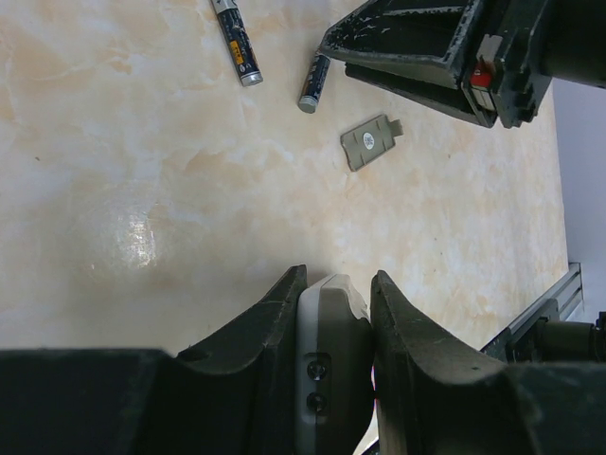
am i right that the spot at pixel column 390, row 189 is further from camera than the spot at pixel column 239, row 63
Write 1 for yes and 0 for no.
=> 1
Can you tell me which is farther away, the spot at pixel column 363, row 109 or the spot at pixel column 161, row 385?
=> the spot at pixel column 363, row 109
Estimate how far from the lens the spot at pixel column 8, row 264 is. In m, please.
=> Estimated at 0.134 meters.
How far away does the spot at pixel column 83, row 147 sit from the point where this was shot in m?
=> About 0.151 meters.
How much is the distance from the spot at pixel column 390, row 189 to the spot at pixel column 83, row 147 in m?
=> ~0.195 meters
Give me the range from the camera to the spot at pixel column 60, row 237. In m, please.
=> It's 0.144 meters away.
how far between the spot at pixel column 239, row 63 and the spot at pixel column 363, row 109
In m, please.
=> I get 0.103 meters.
